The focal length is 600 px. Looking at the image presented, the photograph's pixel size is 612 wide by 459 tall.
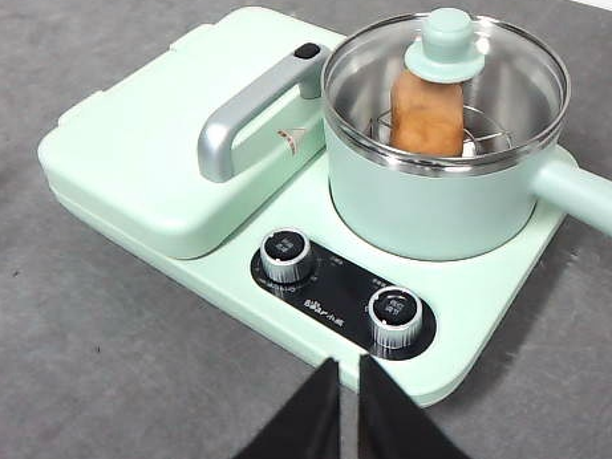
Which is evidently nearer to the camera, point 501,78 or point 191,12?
point 501,78

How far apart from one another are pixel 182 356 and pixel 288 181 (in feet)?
0.490

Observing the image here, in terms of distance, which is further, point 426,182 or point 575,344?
point 575,344

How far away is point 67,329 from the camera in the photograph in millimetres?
456

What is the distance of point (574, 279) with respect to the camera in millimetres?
444

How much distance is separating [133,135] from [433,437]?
1.346 ft

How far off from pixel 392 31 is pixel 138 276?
0.269 metres

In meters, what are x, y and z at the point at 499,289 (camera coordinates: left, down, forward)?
(-0.125, 0.039, 0.380)

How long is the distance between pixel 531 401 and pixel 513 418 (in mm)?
18

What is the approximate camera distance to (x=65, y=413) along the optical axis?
41.2 cm

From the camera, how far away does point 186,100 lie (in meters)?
0.479

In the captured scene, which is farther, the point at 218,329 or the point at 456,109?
the point at 218,329

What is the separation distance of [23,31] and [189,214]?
0.482 metres

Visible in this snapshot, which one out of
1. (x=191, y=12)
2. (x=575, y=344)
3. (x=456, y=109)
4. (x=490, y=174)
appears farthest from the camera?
(x=191, y=12)

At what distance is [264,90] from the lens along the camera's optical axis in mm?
421

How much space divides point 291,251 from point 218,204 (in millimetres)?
61

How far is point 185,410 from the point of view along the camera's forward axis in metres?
0.405

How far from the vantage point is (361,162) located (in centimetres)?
36.2

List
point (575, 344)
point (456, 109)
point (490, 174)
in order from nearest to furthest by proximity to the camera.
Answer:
point (490, 174), point (456, 109), point (575, 344)

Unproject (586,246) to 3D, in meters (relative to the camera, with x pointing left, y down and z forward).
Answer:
(-0.222, 0.013, 0.463)

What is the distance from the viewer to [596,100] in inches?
22.70

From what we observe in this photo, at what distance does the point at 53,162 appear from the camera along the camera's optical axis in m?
0.450

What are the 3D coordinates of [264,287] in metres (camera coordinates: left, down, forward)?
(0.027, 0.038, 0.393)
